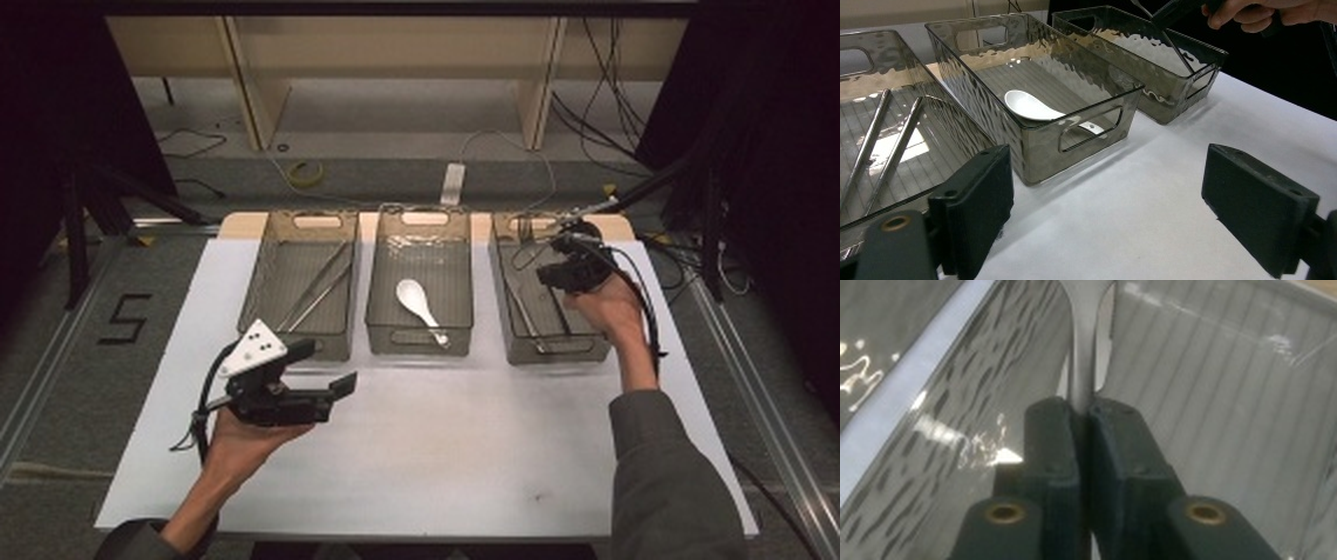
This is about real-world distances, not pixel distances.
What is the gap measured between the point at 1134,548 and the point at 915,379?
173 millimetres

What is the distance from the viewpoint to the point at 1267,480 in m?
0.225

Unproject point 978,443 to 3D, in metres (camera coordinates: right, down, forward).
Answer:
(-0.050, 0.010, 0.211)

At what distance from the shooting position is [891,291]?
0.183 metres

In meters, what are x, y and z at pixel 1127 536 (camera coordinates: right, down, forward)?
(0.006, 0.018, 0.076)

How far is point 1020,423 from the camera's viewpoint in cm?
21.8

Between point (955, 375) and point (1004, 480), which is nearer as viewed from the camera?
point (1004, 480)

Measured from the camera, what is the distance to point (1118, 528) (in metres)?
0.076

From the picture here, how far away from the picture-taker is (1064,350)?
0.770 ft

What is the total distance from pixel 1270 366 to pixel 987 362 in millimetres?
144

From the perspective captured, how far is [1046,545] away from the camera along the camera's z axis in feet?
0.238

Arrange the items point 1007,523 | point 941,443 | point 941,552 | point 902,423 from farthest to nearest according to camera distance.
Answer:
point 941,552
point 941,443
point 902,423
point 1007,523

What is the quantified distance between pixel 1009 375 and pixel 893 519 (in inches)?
3.44

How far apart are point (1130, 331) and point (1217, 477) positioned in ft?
0.269

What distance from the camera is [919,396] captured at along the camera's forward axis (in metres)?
0.138

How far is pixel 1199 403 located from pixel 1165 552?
16.9cm

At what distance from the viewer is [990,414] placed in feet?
0.706

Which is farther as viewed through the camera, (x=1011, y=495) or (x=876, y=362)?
(x=876, y=362)

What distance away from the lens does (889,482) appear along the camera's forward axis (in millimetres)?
140

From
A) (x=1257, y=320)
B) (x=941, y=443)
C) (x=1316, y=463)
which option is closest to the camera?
(x=941, y=443)

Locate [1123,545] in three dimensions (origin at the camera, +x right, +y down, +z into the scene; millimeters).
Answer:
(5, 20, 76)

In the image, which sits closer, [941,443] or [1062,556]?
[1062,556]

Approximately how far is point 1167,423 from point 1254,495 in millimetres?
49
